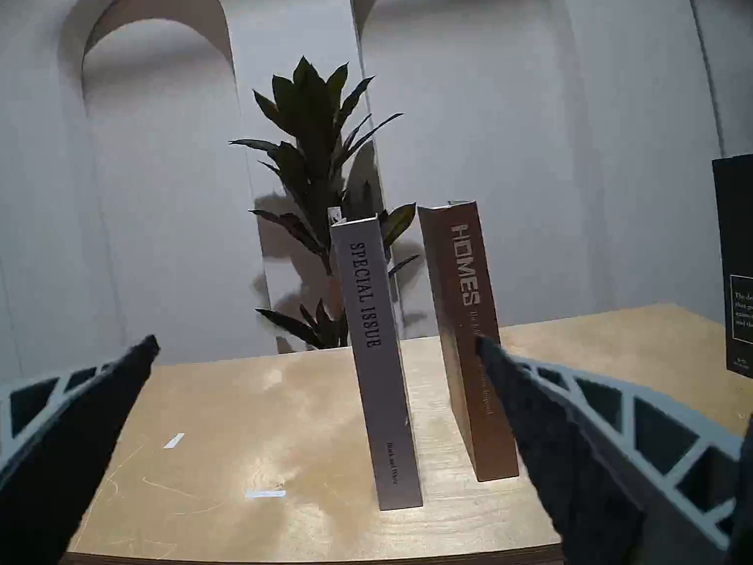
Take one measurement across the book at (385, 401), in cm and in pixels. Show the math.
Actual span ≈ 27.2 cm
Opposite edges: (353, 220), (405, 507)
Apparent span = √((405 - 353)² + (507 - 220)²) = 292 px
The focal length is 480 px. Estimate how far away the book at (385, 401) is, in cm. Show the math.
Depth = focal length · actual span / apparent span = 480 · 27.2 / 292 = 44.7 cm
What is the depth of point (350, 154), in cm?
166.6
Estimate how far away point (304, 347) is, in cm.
199.8
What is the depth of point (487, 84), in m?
1.912
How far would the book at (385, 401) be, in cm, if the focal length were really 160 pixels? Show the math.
Depth = focal length · actual span / apparent span = 160 · 27.2 / 292 = 14.9 cm
